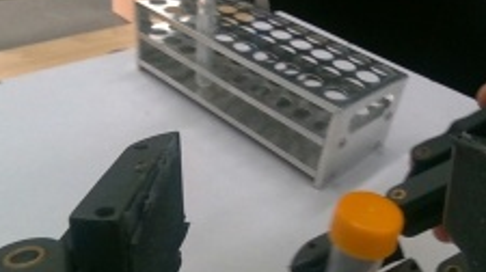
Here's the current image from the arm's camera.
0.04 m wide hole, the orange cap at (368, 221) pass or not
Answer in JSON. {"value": true}
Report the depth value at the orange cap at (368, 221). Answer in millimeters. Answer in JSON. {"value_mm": 142}
